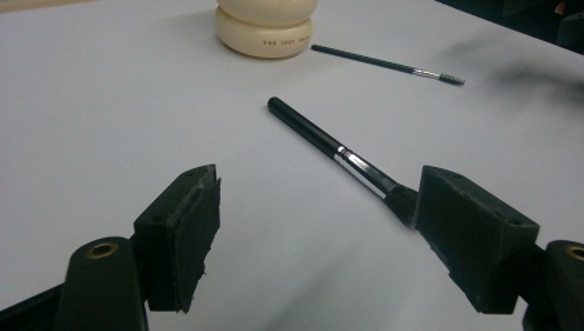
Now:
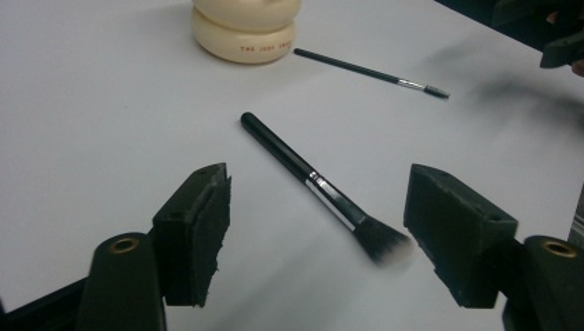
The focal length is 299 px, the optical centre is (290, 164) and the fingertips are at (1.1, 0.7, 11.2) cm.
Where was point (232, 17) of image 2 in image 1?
[254, 13]
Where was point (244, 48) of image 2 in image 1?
[266, 43]
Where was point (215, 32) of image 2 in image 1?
[238, 29]
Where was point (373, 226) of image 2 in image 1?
[405, 193]
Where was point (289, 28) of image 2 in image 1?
[307, 24]
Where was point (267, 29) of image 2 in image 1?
[287, 24]
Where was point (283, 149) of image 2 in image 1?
[312, 129]
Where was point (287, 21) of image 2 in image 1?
[305, 17]
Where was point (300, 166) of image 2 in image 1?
[329, 142]
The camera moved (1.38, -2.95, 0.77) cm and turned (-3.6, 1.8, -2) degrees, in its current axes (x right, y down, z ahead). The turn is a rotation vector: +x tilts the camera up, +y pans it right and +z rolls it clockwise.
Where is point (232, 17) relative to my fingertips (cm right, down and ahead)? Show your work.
Same point in image 1: (254, 13)
Lens distortion: small
Without the rotation = (254, 13) rotated by (3.6, -1.8, 2) degrees = (249, -13)
Disparity in y = -13 - 17 = -30 px
Pixels from centre = -13 - 164 = -177 px
Depth = (focal length × move down - pixels from centre × move ahead) / disparity = (299 × (-2.95) - (-177) × 0.77) / (-30) = (-882.05 - (-136.29)) / (-30) = -745.76 / (-30) = 24.9 cm
Right of the camera ≈ -4.9 cm
Down from the camera ≈ -12.4 cm
From the fingertips = (right, down, depth) - fingertips = (-4.9, -12.4, 24.9) - (1.1, 0.7, 11.2) = (-6.0, -13.1, 13.7) cm
Between the fingers? no
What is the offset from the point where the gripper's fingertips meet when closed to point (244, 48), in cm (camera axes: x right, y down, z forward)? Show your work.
Same point in image 1: (266, 43)
Lens distortion: small
Without the rotation = (266, 43) rotated by (3.6, -1.8, 2) degrees = (260, 19)
Disparity in y = 19 - 48 = -29 px
Pixels from centre = 19 - 164 = -145 px
Depth = (focal length × move down - pixels from centre × move ahead) / disparity = (299 × (-2.95) - (-145) × 0.77) / (-29) = (-882.05 - (-111.65)) / (-29) = -770.4 / (-29) = 26.6 cm
Right of the camera = (x - centre x) × depth / focal length = (244 - 290) × 26.6 / 299 = -4.1 cm
Down from the camera = (y - centre y) × depth / focal length = (48 - 164) × 26.6 / 299 = -10.3 cm
From the fingertips = (right, down, depth) - fingertips = (-4.1, -10.3, 26.6) - (1.1, 0.7, 11.2) = (-5.2, -11.0, 15.4) cm
Between the fingers? no
